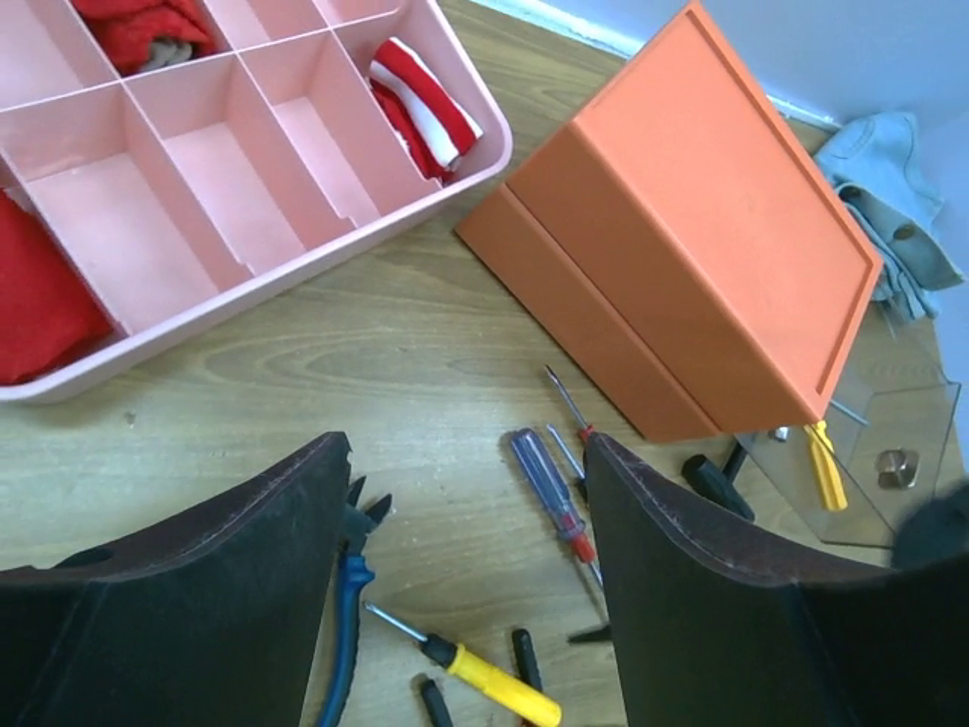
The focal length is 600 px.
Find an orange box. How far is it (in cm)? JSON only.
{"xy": [677, 241], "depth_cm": 32.3}
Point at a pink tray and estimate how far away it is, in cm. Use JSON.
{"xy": [186, 147], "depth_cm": 34.9}
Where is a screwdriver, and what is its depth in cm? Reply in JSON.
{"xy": [470, 667], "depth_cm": 35.4}
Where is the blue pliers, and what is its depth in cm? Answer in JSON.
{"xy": [361, 523], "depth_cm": 34.2}
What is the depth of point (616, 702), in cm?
42.1
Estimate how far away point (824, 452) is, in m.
0.43
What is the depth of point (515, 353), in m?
0.44
